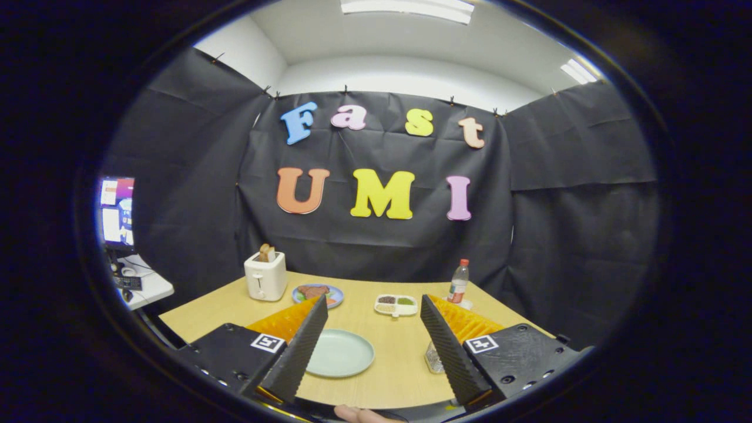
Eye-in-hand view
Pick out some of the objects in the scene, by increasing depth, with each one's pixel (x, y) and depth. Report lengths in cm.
1. white toaster: [265, 281], 50.8 cm
2. plastic bottle: [460, 279], 60.9 cm
3. white divided sauce dish: [396, 306], 62.9 cm
4. steak: [315, 291], 64.9 cm
5. blue plate: [335, 294], 69.1 cm
6. colorful foam letter: [296, 120], 100.3 cm
7. colorful foam letter: [286, 200], 100.9 cm
8. colorful foam letter: [470, 128], 103.5 cm
9. colorful foam letter: [352, 117], 104.3 cm
10. colorful foam letter: [418, 123], 105.5 cm
11. colorful foam letter: [459, 211], 106.7 cm
12. colorful foam letter: [397, 191], 108.3 cm

